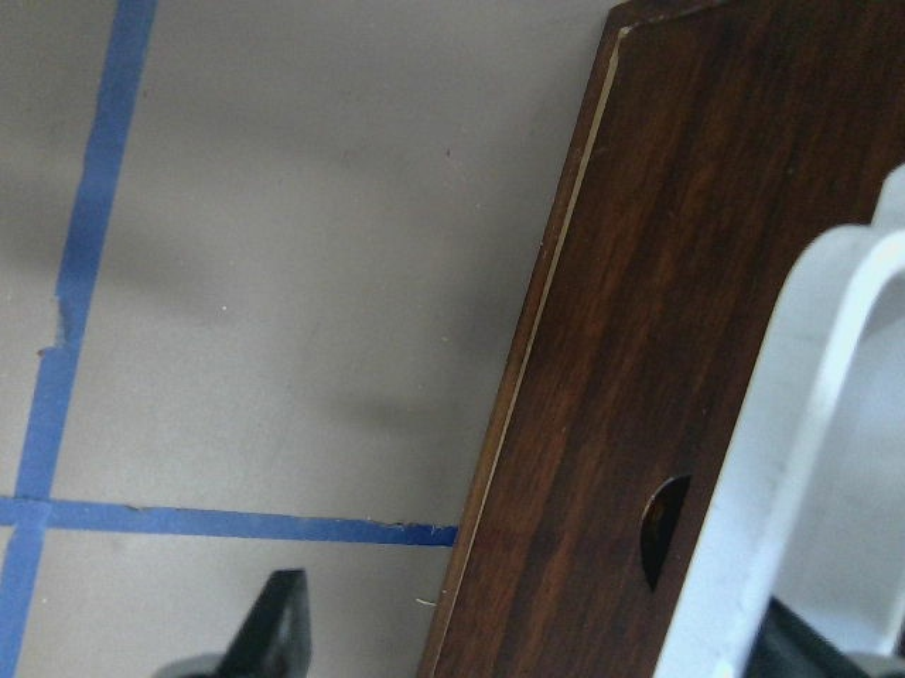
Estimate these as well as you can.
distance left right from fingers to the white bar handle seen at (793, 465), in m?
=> 0.041 meters right.
